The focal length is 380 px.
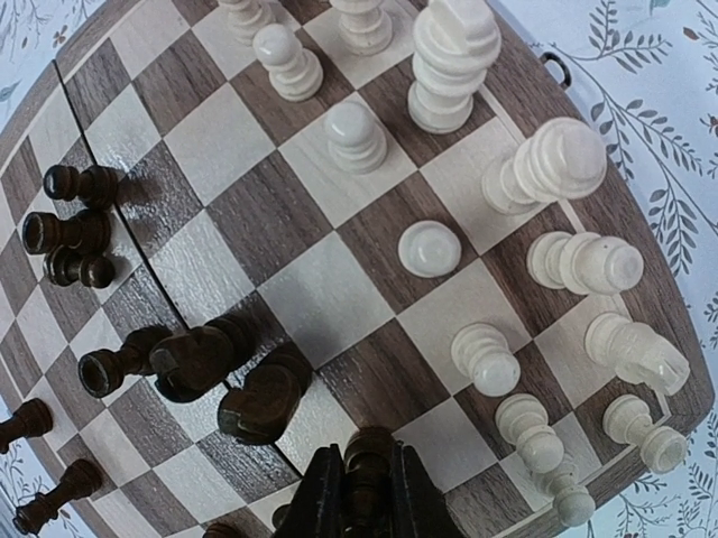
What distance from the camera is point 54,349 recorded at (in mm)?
125

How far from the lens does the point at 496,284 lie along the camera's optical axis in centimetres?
10.6

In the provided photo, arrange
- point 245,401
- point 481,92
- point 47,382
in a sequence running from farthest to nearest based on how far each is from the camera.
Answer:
point 47,382 → point 481,92 → point 245,401

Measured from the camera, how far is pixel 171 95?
0.111 metres

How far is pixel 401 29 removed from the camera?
0.339 ft

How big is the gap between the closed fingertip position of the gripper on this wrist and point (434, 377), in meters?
0.032

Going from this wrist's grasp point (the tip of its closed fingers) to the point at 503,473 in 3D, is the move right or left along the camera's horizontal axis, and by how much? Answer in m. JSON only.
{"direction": "right", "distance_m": 0.046}

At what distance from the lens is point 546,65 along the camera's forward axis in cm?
12.2

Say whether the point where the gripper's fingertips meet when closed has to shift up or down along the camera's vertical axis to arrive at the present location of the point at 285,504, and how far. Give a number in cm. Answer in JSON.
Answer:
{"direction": "down", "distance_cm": 3.0}

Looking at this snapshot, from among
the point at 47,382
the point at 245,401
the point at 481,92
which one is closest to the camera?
the point at 245,401

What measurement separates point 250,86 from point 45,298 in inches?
4.81

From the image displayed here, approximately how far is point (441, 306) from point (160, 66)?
0.412 feet

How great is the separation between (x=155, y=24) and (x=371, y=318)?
0.134 m

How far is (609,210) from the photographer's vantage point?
0.101m

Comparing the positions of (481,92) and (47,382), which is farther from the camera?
(47,382)

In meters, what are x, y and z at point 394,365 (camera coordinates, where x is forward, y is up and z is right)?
(0.110, -0.029, 0.010)

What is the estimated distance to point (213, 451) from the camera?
0.119 meters

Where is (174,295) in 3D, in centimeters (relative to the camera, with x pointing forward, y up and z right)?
(11.5, -1.0, -6.1)

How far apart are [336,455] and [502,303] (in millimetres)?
63

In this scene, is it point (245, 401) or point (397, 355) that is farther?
point (397, 355)

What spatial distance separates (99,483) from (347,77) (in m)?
0.196

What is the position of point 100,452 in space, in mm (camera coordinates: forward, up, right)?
(126, -81, -114)

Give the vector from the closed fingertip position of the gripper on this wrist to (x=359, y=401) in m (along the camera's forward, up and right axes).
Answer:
(0.019, 0.011, -0.002)

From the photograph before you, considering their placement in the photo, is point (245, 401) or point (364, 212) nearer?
point (245, 401)

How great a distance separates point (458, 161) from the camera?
0.345 feet

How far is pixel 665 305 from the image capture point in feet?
0.331

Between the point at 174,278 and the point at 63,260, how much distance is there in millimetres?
45
